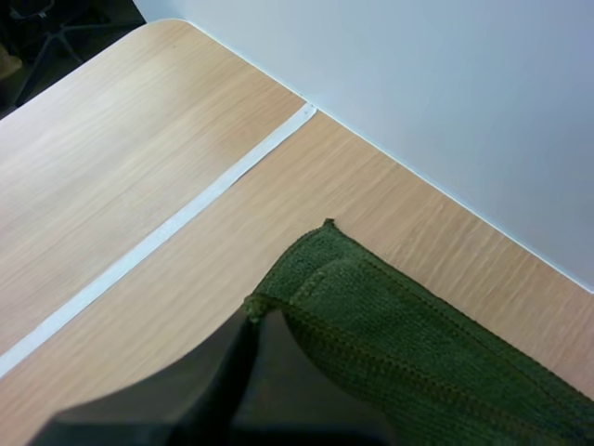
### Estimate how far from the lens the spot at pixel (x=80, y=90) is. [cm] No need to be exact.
31

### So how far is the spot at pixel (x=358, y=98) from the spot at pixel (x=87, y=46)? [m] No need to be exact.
1.93

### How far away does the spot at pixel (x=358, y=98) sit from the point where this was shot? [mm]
195

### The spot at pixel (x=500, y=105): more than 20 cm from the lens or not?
No

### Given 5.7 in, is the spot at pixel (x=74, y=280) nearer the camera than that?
No

